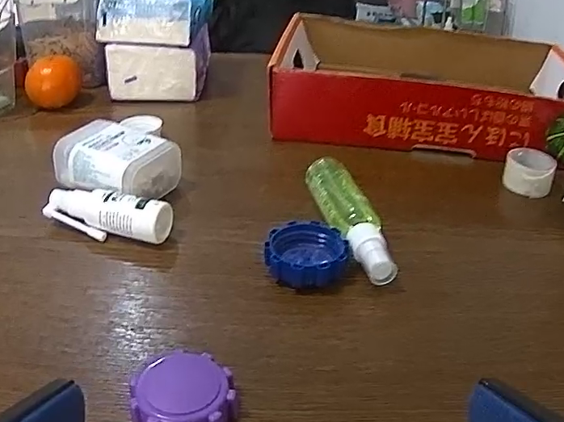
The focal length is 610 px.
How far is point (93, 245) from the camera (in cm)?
40.8
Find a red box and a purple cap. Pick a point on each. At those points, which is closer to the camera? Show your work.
Red box: at (435, 102), depth ~ 50.9 cm
Purple cap: at (185, 400), depth ~ 27.4 cm
Compare the depths: 27.4 < 50.9
Closer: purple cap
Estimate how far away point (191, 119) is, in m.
0.594
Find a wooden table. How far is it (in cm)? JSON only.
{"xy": [444, 344], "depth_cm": 33.5}
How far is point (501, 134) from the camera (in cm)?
51.7
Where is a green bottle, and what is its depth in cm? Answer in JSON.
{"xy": [347, 215], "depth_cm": 40.2}
